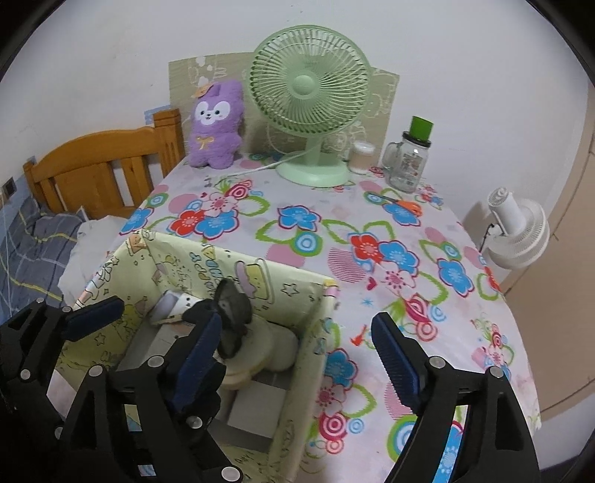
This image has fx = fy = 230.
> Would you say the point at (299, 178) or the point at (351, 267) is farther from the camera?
point at (299, 178)
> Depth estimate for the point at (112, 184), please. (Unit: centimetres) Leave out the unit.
57.8
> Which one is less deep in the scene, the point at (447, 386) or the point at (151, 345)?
point at (447, 386)
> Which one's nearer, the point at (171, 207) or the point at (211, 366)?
point at (211, 366)
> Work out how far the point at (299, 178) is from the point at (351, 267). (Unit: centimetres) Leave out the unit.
24.4
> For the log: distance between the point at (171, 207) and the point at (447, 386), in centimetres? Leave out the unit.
44.6
